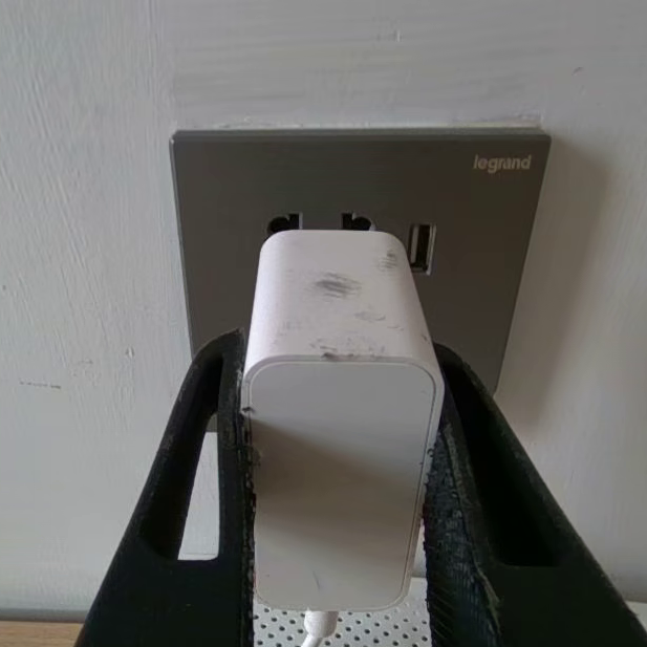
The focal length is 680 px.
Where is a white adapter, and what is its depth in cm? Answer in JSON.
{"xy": [341, 379], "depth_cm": 9.9}
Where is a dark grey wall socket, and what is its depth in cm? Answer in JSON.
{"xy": [430, 185], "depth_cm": 15.3}
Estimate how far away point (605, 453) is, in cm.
20.8
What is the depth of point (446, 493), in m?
0.096
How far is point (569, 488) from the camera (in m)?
0.217
